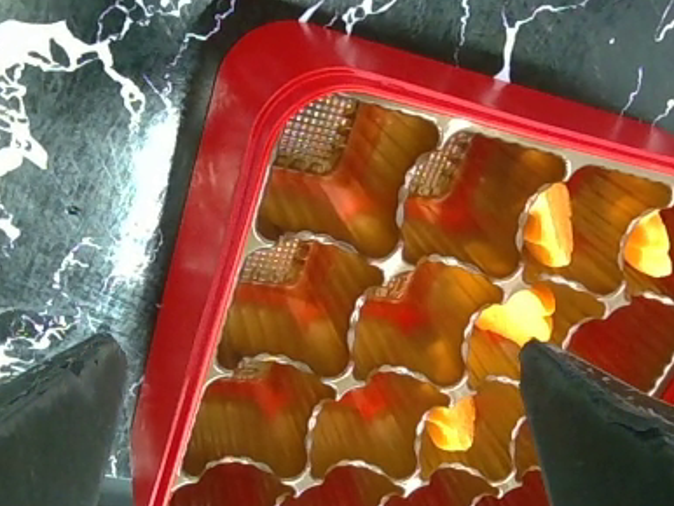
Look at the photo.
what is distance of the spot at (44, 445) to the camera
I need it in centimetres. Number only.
10.5
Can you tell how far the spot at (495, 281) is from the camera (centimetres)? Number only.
21.5
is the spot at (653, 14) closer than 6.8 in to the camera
no
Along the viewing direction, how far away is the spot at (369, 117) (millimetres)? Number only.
213
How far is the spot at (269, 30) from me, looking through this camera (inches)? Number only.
7.6
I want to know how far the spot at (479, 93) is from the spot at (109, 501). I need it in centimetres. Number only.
21.8
